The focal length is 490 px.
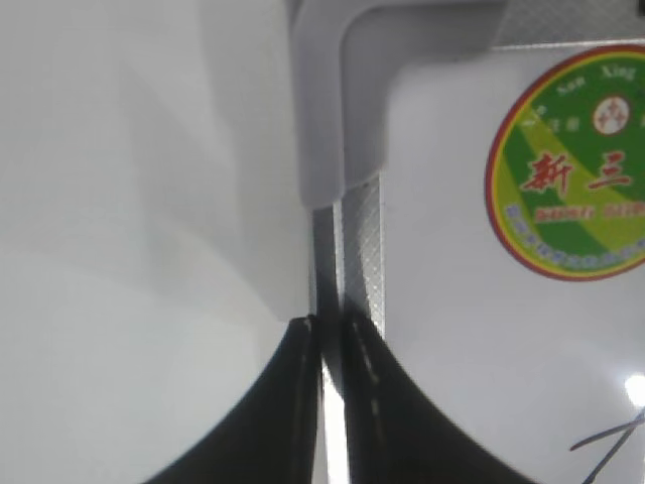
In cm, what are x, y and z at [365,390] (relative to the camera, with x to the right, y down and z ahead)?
(0.7, 2.9, 8.7)

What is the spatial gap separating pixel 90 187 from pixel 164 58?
0.121 feet

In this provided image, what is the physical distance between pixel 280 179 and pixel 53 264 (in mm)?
64

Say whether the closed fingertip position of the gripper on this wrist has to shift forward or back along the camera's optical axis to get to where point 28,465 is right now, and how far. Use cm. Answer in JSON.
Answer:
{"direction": "forward", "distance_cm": 3.2}

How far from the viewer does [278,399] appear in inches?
3.24

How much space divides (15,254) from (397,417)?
105mm

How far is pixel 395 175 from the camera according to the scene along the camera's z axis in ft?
0.366

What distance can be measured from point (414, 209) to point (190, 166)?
0.176ft

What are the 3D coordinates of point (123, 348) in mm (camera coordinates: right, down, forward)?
(-56, 33, 137)

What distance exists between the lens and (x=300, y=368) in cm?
9.3

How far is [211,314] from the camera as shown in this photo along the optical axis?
0.421ft

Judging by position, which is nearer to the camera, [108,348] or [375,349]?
[375,349]

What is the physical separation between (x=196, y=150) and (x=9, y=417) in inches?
3.89

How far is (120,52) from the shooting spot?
0.111 metres

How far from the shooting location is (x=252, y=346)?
0.132 metres

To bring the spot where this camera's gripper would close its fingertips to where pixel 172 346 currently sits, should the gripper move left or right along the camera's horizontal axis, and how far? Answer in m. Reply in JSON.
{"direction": "left", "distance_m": 0.043}

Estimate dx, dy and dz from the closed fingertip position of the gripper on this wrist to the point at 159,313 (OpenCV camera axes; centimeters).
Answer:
(-4.6, -1.0, 1.1)

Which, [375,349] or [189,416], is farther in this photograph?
[189,416]

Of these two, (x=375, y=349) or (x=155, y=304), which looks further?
(x=155, y=304)

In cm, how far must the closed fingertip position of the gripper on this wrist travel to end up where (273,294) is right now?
2.2

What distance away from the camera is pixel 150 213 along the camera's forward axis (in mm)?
124

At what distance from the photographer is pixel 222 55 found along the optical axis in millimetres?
107

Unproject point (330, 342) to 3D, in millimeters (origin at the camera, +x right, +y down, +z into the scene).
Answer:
(1, 25, 109)

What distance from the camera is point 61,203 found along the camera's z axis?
0.405ft

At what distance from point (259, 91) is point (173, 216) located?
3.8 cm
